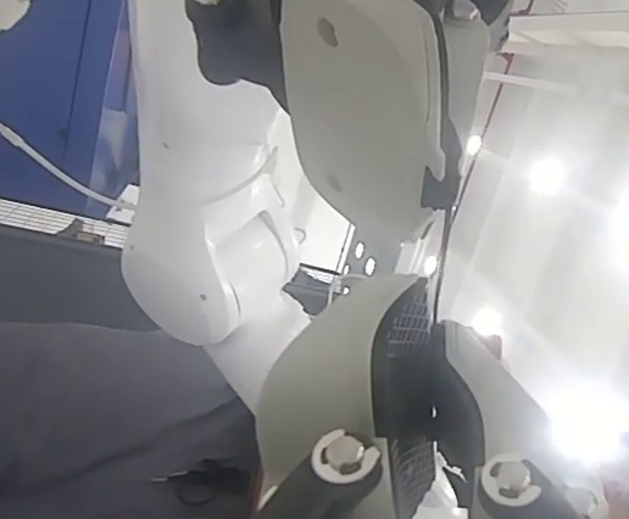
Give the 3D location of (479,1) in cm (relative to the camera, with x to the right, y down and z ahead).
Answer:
(4.3, -6.7, 15.4)

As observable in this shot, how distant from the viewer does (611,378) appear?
5.41 meters

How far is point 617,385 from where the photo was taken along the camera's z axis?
5325 millimetres

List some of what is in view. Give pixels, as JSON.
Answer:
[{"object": "thin black plastic zip tie", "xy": [440, 264]}]

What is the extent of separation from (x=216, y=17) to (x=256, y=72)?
14 mm

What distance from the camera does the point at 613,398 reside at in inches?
209.05

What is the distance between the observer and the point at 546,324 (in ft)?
20.53

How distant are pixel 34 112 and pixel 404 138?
69.7 centimetres

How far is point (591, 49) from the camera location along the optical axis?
6822mm

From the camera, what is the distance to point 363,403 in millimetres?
100

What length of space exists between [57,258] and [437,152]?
2.31 metres

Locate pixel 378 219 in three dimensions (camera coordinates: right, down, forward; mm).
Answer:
(15, -9, 140)

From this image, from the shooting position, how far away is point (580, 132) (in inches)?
261.14

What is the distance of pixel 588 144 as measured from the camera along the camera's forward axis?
6500 mm
